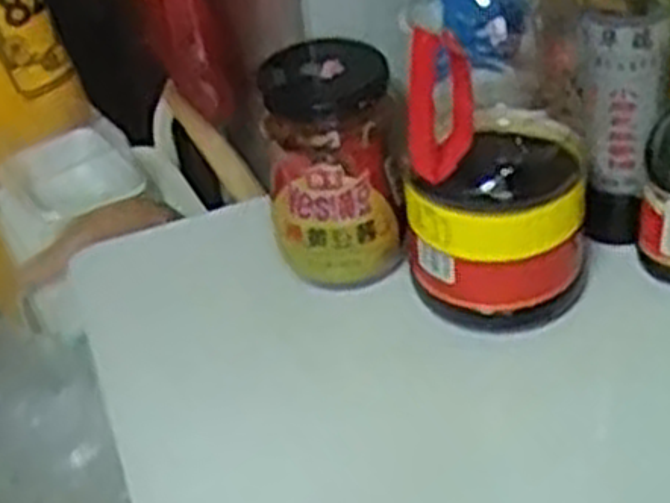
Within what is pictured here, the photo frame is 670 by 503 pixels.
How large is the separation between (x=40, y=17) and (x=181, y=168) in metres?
0.20

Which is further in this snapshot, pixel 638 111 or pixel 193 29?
pixel 193 29

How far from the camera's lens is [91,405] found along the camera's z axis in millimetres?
836

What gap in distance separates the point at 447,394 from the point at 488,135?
215mm

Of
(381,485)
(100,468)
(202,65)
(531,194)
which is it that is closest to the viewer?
(531,194)

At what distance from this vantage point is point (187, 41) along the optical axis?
1.06m

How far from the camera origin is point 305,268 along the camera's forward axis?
811 mm

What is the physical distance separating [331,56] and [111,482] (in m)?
0.32

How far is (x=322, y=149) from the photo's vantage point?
0.74m

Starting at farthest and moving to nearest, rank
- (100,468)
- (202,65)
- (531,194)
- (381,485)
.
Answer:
1. (202,65)
2. (381,485)
3. (100,468)
4. (531,194)

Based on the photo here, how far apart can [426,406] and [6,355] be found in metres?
0.31

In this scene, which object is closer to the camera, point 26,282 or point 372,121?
point 372,121

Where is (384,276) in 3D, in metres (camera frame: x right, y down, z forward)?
(0.034, 0.017, 0.824)

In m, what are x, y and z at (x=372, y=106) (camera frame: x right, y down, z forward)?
(0.023, -0.089, 0.740)

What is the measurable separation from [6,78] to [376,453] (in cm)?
52.4

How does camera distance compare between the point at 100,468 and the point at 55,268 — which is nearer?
the point at 100,468

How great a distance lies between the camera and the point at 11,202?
1.12 metres

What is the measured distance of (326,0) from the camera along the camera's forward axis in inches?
34.38

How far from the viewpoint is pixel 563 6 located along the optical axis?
2.610ft

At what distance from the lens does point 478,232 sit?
0.73 meters

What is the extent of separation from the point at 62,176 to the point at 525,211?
50.7cm

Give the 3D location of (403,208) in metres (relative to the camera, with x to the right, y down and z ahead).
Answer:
(0.045, -0.028, 0.790)

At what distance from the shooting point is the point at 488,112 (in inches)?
30.08
